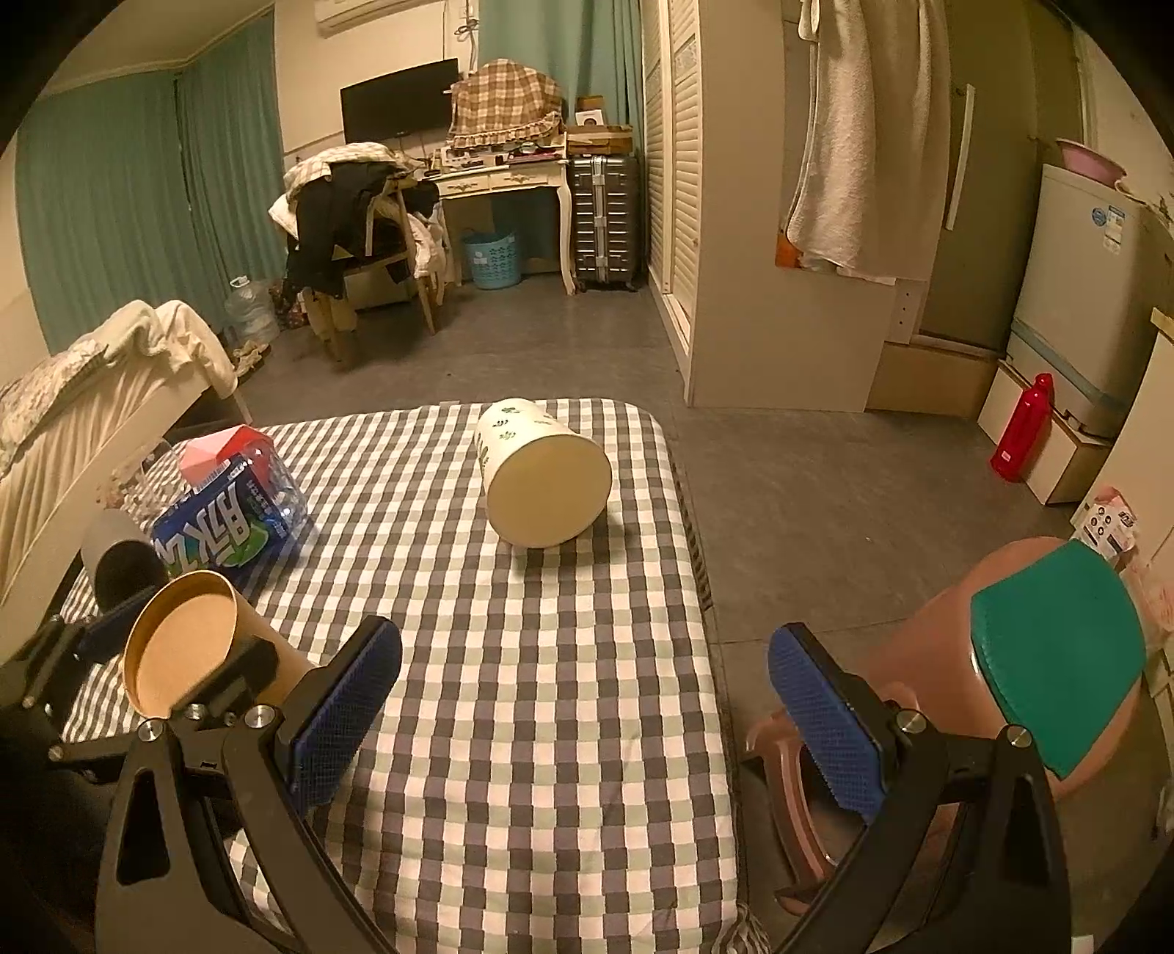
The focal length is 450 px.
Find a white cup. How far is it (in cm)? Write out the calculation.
Position in the image: (544, 478)
Edge pixels: (482, 480), (607, 459)
Size in pixels = sqrt((607 - 482)^2 + (480 - 459)^2) = 127 px
True size: about 6.9 cm
Distance from the camera = focal length * true size / size in pixels = 450 * 6.9 / 127 = 24.4 cm
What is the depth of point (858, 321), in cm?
108.7
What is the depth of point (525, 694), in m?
0.198
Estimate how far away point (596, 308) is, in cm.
203.0
